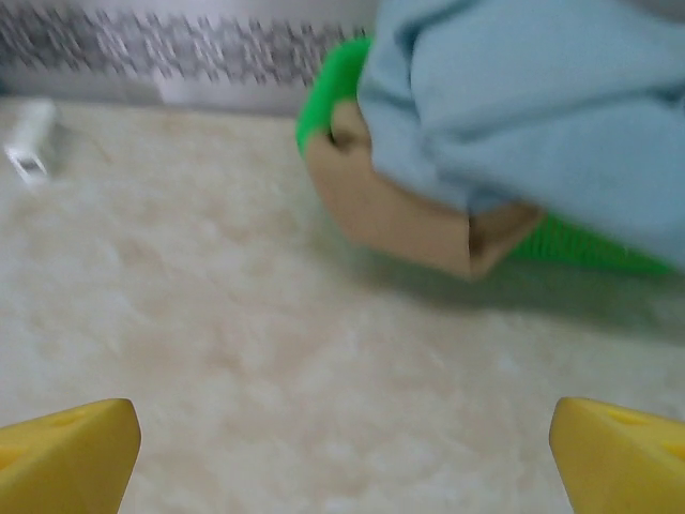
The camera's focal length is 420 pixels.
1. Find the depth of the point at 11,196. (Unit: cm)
Looks like 41 cm.
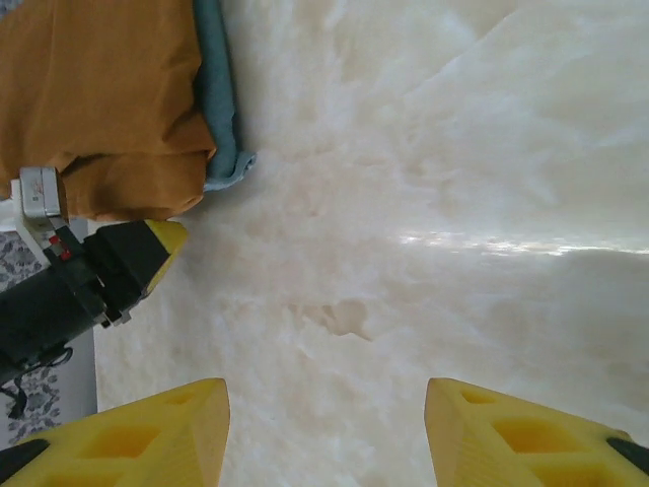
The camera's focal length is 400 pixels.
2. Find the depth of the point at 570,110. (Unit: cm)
Looks like 18 cm.
